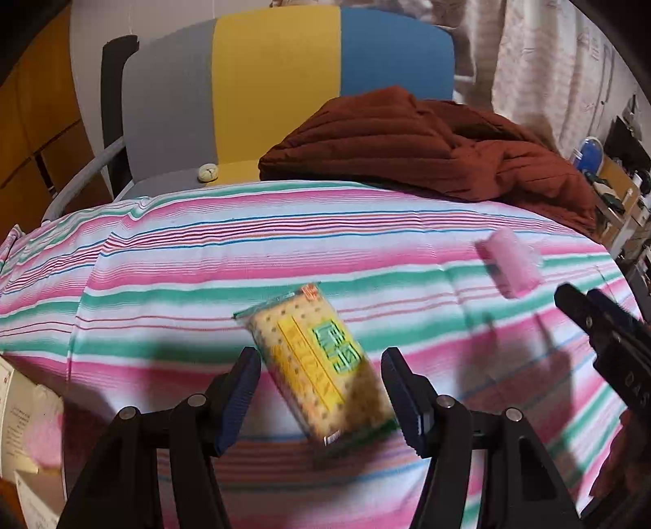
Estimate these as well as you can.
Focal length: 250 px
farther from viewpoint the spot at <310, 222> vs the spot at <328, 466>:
The spot at <310, 222>
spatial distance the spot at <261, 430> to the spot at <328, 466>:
4.1 centimetres
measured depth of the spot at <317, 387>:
11.5 centimetres
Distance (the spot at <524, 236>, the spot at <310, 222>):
26.3 centimetres
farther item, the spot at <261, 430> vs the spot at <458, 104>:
The spot at <458, 104>
